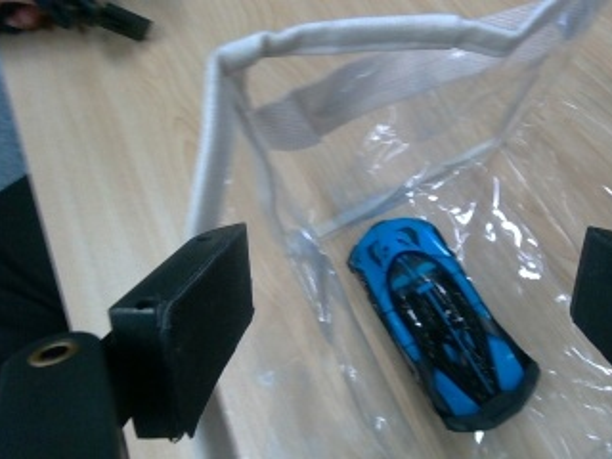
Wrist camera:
Before the grasp: does the blue toy car fit within a 15 cm grip aperture? True or false?
true

distance camera the blue toy car
26.9 cm

Please, the length of the blue toy car?
14.9 cm

